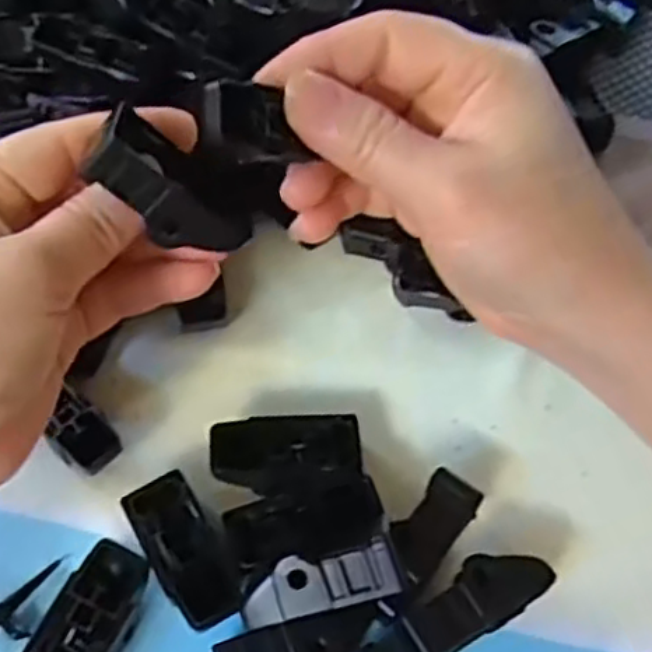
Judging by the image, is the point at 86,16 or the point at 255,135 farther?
the point at 86,16

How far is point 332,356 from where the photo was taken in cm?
31.9

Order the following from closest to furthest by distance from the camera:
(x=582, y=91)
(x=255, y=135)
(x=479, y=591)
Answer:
(x=255, y=135)
(x=479, y=591)
(x=582, y=91)

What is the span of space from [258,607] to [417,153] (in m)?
0.134

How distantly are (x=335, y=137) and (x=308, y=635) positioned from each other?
0.464 ft

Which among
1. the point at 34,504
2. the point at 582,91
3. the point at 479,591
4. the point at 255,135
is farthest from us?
the point at 582,91

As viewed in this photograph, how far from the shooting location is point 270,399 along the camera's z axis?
309mm

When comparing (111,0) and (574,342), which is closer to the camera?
(574,342)

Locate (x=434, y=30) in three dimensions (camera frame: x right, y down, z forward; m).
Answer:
(0.030, -0.081, 0.242)

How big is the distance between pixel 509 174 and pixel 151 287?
0.372 ft

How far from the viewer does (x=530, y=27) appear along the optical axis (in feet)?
1.180

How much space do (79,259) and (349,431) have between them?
4.26 inches

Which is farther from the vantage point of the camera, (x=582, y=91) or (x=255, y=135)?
(x=582, y=91)

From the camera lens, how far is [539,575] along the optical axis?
0.887 ft

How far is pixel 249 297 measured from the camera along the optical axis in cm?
32.8

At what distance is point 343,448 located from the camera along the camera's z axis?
286 mm

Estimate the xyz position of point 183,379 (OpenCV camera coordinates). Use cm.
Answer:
(-5.1, 1.9, 31.3)

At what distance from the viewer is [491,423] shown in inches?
12.20

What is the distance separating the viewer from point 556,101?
24.6 cm

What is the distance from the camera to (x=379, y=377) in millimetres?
318

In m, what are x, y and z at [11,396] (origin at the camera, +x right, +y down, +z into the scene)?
(-0.079, 0.018, 0.218)

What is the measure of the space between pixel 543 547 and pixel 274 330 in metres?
0.118
